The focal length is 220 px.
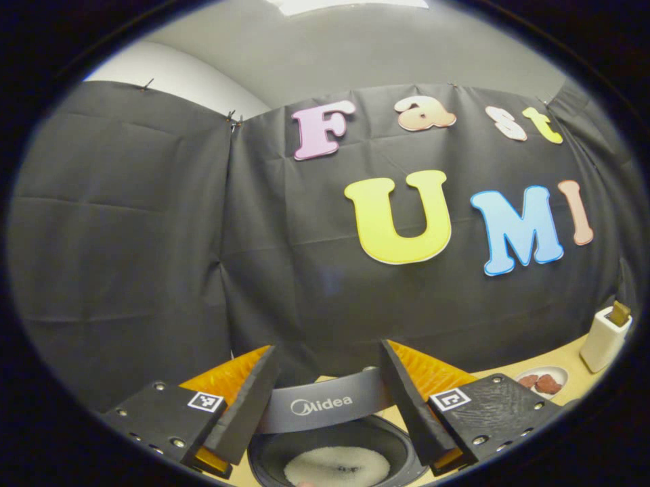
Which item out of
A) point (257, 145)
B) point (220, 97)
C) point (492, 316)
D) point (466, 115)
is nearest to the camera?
point (492, 316)

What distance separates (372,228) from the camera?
677 millimetres

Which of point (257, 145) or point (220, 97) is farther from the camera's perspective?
point (220, 97)

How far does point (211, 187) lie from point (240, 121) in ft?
1.86

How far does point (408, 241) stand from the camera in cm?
64.0

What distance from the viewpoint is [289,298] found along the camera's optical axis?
0.70 m

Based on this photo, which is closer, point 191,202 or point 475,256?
point 475,256

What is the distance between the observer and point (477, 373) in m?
0.49

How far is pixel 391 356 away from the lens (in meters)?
0.12

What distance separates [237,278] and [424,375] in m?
0.75

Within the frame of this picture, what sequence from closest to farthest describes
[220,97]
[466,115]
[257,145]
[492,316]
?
[492,316]
[466,115]
[257,145]
[220,97]

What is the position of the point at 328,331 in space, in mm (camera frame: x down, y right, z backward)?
(330, 12, -662)

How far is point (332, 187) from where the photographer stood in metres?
0.74

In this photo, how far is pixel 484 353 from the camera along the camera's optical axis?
512 millimetres

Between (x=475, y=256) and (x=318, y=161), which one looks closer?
(x=475, y=256)

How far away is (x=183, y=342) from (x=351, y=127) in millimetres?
1091

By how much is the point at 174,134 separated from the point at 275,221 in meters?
0.67

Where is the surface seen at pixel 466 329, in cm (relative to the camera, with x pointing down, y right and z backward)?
(32.1, 47.1, -55.1)

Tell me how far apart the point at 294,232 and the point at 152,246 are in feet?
1.64

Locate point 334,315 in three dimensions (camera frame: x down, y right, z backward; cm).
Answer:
(26.6, 3.0, -66.7)

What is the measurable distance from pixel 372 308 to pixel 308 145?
74.8 cm

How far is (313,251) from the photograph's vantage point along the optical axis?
715 millimetres

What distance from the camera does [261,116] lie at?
93.6 cm
